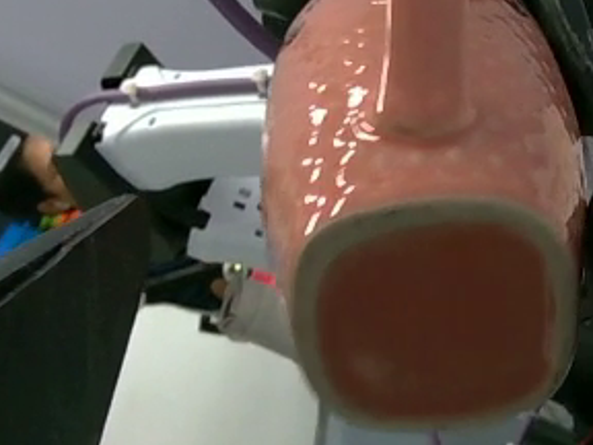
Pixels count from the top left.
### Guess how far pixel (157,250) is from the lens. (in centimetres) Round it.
Somewhere near 54 centimetres.

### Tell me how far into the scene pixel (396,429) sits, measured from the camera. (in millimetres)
That's 131 millimetres.

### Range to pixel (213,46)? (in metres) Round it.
0.81 metres from the camera.

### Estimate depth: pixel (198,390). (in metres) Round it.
Roughly 2.11 metres from the viewpoint.

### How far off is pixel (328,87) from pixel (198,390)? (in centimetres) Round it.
Roughly 203 centimetres.

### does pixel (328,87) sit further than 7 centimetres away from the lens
Yes

